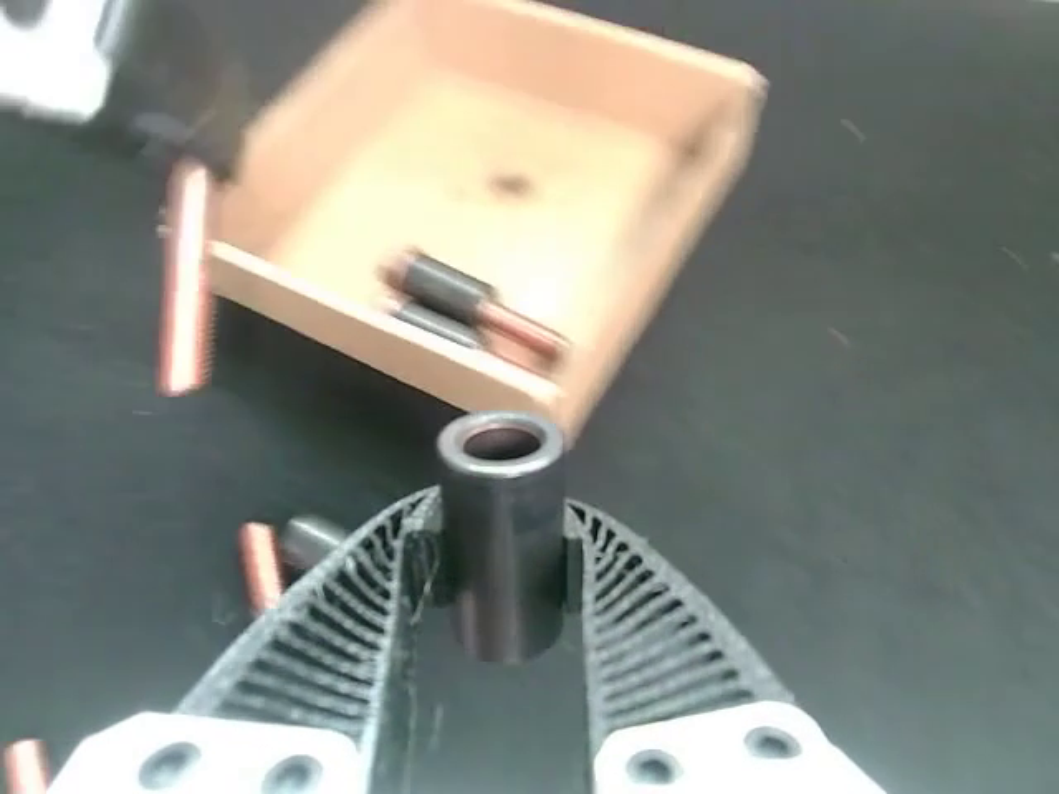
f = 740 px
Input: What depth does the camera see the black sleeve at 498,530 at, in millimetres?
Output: 115 mm.
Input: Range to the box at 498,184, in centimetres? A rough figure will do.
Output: 31 cm.
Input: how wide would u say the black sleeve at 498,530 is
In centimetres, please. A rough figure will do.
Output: 2 cm.
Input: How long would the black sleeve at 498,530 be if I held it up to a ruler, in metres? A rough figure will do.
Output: 0.04 m.
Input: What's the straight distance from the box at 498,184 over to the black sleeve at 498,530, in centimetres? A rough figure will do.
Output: 22 cm.
